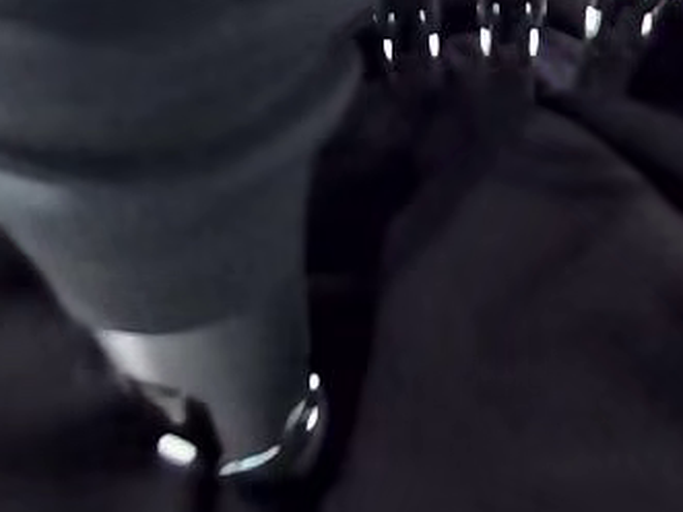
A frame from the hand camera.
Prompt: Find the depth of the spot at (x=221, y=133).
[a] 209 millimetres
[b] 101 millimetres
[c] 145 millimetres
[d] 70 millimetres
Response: d

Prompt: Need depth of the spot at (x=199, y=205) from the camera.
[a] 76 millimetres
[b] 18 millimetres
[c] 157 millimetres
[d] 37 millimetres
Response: a

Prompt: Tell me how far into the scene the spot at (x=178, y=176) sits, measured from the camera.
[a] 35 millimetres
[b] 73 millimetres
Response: b

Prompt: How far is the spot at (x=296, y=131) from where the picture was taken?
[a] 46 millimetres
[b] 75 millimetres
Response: b

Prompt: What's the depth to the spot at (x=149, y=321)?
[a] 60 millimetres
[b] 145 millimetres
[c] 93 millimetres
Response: c

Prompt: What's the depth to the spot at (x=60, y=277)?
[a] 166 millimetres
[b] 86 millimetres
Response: b

